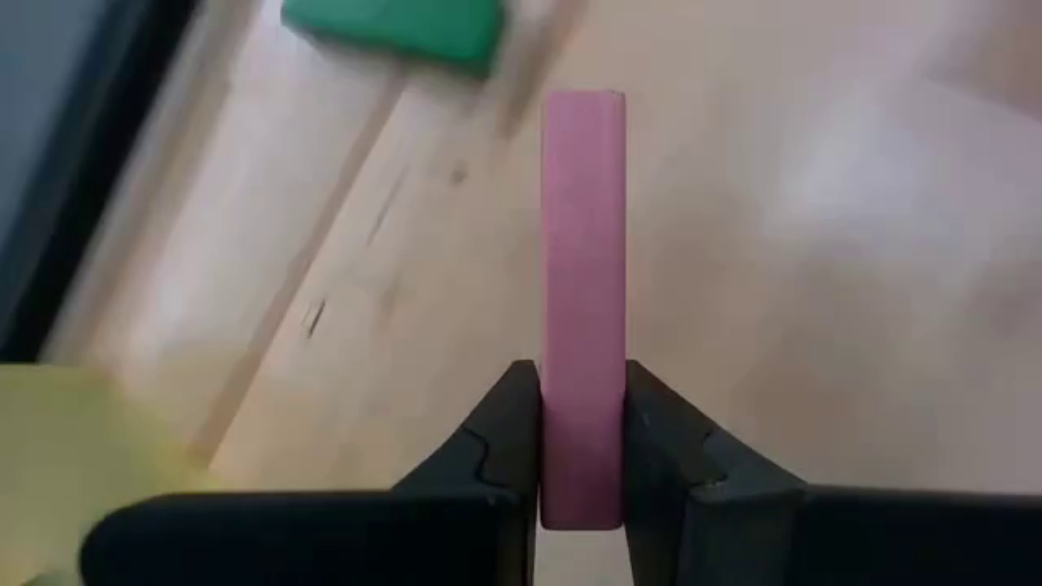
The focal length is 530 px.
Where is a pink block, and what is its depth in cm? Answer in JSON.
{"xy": [582, 293], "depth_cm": 8.2}
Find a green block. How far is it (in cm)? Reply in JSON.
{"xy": [391, 26], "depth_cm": 16.2}
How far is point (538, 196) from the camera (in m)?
0.16
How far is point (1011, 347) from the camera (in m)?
0.13
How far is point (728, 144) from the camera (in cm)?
14.4
